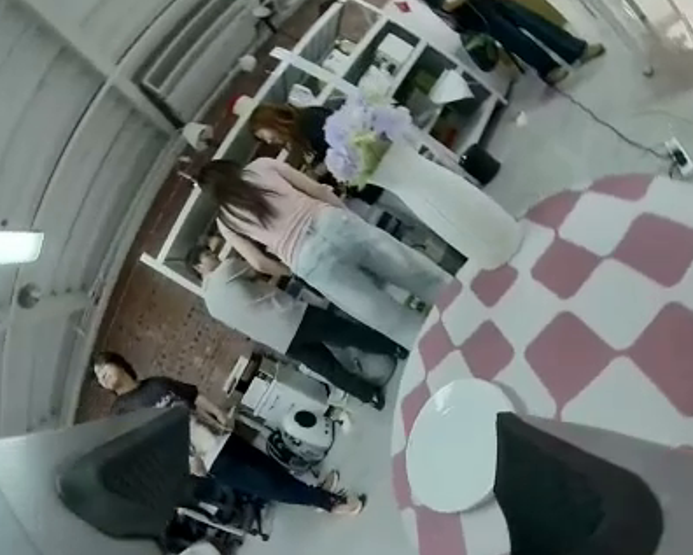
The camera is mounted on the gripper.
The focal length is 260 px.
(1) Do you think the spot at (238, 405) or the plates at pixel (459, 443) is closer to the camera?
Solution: The plates at pixel (459, 443).
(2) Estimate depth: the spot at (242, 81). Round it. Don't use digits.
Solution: Two hundred twenty-seven centimetres.
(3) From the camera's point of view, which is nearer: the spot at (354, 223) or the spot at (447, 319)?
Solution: The spot at (447, 319).
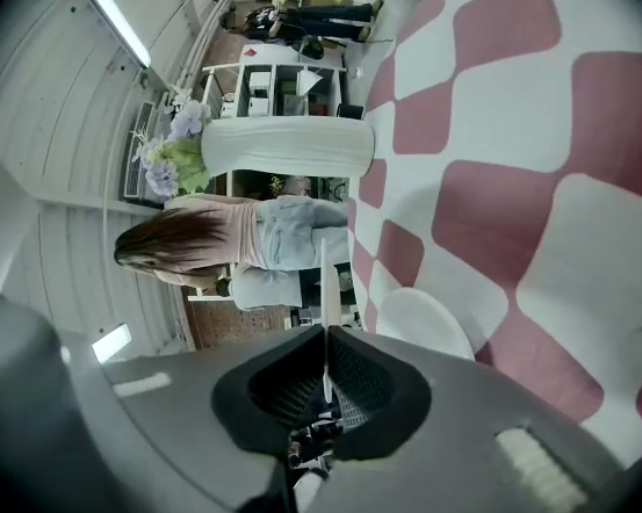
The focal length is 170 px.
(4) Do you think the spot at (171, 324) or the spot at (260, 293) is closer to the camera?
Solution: The spot at (260, 293).
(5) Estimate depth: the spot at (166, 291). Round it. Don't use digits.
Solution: Two hundred twenty centimetres.
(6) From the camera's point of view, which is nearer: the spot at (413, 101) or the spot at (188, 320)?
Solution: The spot at (413, 101).
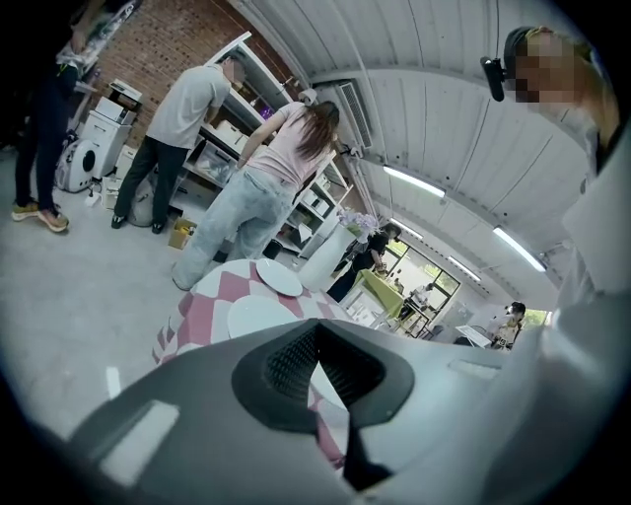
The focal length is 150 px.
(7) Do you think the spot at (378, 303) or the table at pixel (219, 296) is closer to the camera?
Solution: The table at pixel (219, 296).
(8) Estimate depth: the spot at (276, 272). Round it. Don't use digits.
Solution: Forty-two centimetres.
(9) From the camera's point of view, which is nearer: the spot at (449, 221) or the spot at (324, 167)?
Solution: The spot at (324, 167).
